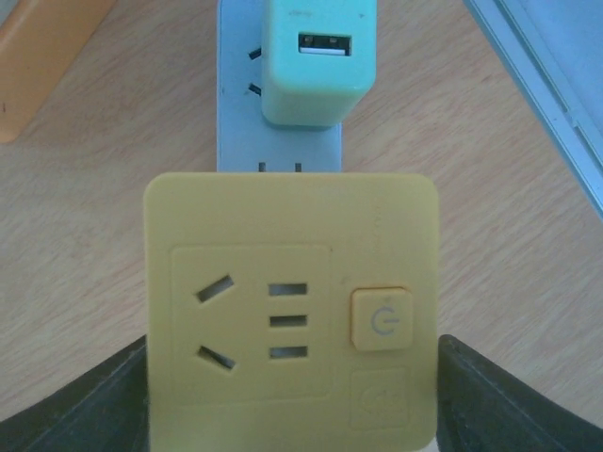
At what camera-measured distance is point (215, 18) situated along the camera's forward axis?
0.500 ft

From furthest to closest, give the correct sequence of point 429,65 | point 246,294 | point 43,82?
point 429,65 → point 43,82 → point 246,294

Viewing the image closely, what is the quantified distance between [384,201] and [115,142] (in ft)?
0.401

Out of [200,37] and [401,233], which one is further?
[200,37]

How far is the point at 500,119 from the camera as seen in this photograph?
0.551 feet

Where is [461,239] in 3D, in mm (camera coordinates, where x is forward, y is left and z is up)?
(168, -74, -7)

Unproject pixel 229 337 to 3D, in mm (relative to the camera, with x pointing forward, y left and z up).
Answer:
(74, 14, -23)

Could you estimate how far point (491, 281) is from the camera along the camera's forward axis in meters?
0.171

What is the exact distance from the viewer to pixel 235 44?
0.116 metres

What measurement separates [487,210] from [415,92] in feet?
0.206

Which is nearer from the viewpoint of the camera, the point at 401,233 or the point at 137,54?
the point at 401,233

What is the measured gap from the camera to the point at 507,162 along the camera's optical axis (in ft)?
0.555

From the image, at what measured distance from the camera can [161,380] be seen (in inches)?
2.93

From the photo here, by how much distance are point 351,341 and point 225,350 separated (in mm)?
26

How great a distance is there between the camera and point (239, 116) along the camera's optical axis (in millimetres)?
115

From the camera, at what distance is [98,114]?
149 millimetres

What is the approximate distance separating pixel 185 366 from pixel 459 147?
14.7 cm

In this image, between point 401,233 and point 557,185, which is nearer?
point 401,233

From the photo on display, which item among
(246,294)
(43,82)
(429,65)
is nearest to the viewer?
(246,294)

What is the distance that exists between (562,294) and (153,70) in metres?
0.211

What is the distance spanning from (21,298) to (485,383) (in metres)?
0.168

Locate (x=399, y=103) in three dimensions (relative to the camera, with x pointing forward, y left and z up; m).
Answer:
(0.162, -0.044, 0.053)

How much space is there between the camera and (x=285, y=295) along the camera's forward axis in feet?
0.245
